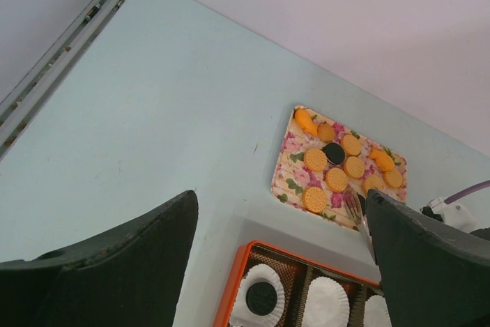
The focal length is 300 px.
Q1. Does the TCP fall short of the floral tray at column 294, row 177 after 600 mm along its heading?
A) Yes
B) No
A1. B) No

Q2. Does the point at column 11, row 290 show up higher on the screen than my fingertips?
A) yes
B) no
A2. B) no

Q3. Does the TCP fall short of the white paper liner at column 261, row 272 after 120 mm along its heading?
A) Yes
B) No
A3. B) No

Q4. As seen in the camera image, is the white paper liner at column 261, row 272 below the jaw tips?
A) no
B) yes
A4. B) yes

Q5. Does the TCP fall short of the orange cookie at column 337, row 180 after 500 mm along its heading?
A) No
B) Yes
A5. A) No

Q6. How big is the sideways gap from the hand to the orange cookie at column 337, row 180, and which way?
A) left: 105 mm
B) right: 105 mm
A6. B) right: 105 mm

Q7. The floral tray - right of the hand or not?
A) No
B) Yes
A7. B) Yes

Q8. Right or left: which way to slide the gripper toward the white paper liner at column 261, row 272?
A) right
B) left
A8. B) left

